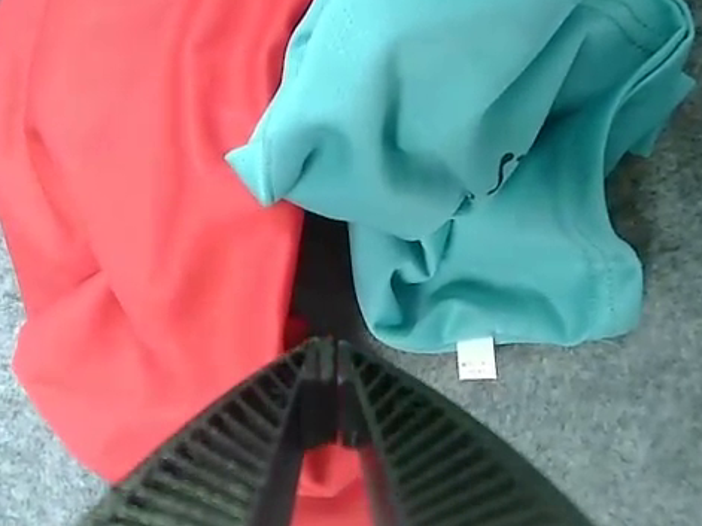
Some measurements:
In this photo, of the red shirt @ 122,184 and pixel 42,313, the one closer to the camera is the red shirt @ 122,184.
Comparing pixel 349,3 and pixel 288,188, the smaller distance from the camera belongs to pixel 349,3.
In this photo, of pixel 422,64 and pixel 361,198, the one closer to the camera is pixel 422,64.
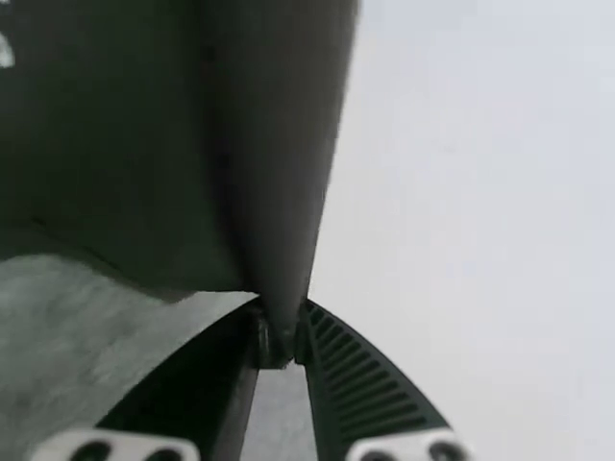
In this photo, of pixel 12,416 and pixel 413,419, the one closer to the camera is pixel 413,419.
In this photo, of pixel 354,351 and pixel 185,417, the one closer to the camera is pixel 185,417.
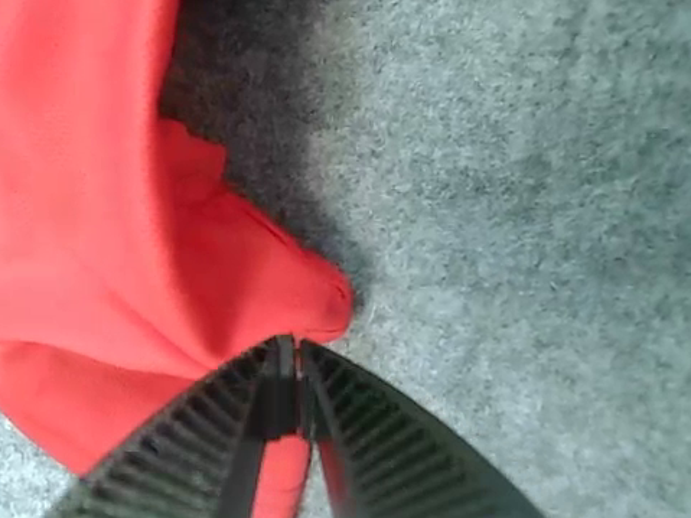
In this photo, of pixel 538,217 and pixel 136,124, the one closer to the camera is pixel 136,124.
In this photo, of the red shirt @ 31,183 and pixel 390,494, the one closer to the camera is pixel 390,494.
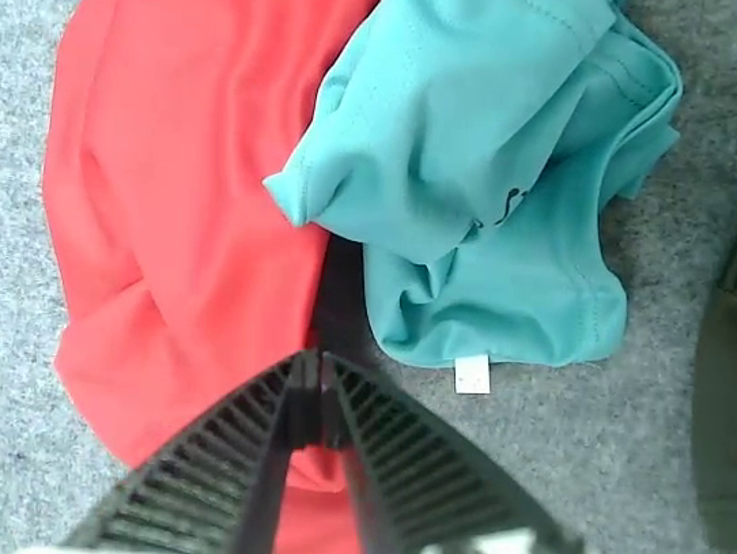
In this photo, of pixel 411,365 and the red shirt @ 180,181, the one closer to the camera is the red shirt @ 180,181.
